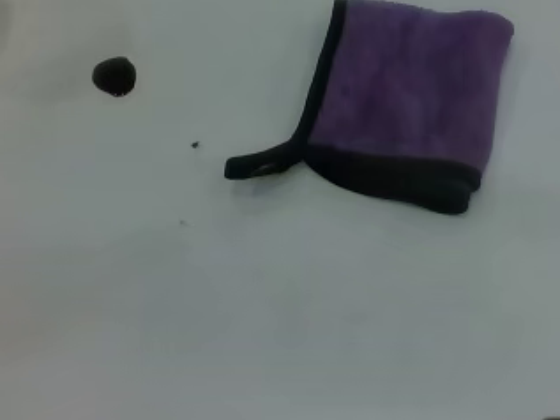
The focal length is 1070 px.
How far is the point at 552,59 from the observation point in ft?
1.991

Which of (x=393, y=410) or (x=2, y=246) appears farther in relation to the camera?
(x=2, y=246)

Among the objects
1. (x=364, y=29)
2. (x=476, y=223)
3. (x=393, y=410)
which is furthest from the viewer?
(x=364, y=29)

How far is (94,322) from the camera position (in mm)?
552

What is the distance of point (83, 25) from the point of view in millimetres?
665

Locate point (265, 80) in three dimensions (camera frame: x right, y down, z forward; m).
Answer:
(-0.008, -0.076, 0.625)

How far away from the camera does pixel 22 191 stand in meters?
0.603

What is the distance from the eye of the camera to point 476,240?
549mm

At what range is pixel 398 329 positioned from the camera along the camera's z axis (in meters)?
0.528

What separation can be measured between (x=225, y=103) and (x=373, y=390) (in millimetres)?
198

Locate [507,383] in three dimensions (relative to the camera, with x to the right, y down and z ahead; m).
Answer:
(0.108, 0.082, 0.506)

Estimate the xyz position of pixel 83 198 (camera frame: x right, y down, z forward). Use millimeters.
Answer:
(-108, -6, 595)

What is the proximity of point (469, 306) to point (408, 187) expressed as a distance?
0.237 ft

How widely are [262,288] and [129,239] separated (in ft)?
0.261

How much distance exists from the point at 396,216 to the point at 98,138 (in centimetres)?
17.9

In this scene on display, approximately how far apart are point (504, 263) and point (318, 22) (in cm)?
19.6

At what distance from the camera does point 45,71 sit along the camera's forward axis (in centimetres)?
64.9

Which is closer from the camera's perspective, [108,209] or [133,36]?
[108,209]

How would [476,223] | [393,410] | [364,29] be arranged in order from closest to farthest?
[393,410] → [476,223] → [364,29]

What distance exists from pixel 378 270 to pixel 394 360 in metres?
0.050

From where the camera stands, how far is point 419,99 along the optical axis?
0.587 m

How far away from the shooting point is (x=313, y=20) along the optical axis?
64.5 cm

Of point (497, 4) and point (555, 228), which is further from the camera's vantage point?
point (497, 4)
